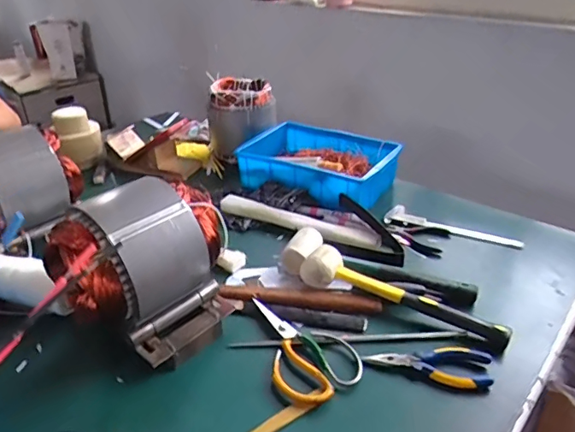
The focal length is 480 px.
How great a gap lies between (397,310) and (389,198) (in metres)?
0.41

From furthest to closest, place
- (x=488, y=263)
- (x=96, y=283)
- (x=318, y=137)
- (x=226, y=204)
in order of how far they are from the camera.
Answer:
(x=318, y=137) > (x=226, y=204) > (x=488, y=263) > (x=96, y=283)

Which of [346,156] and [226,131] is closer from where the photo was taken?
[346,156]

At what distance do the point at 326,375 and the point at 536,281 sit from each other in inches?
15.40

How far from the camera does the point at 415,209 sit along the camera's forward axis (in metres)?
1.08

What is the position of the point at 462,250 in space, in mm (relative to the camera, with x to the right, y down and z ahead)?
(296, 58, 820)

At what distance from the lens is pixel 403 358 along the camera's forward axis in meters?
0.59

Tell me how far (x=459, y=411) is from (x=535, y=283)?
0.29m

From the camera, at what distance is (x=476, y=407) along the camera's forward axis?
55.5 cm

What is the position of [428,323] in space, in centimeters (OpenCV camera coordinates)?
(19.1, 14.6, 65.9)

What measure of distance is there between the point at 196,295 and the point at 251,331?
87 mm

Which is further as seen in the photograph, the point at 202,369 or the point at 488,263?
the point at 488,263

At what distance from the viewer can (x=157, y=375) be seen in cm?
58.4

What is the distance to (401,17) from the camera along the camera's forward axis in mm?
1473

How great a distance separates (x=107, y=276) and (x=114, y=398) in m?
0.15

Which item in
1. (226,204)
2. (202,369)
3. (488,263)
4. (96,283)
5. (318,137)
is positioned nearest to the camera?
(96,283)

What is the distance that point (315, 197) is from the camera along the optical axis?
3.065 ft

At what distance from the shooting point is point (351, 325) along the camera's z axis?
0.65m

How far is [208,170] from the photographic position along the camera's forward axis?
3.753 feet

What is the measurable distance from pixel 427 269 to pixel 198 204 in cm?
40.2

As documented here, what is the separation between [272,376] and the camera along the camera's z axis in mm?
571

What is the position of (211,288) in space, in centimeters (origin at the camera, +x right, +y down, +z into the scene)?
(-10.2, 9.7, 65.0)

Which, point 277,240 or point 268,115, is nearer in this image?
point 277,240
